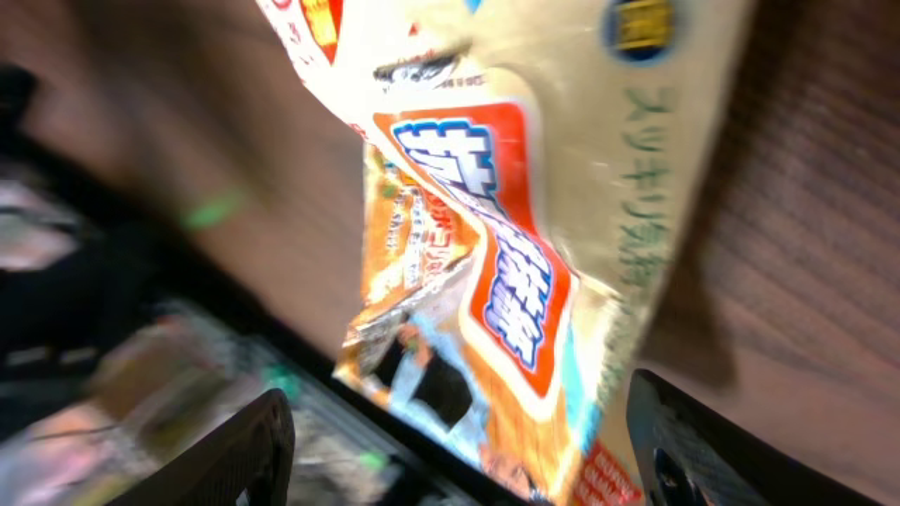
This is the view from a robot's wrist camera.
Is the packet @ [532, 107] left or right of the robot hand? Right
Forward distance along the gripper's pointing direction, fingertips to the packet @ [532, 107]? 0.025 m
Does pointing the jaws straight at the packet @ [532, 107] require an upward or a downward shift in the gripper camera image? Up
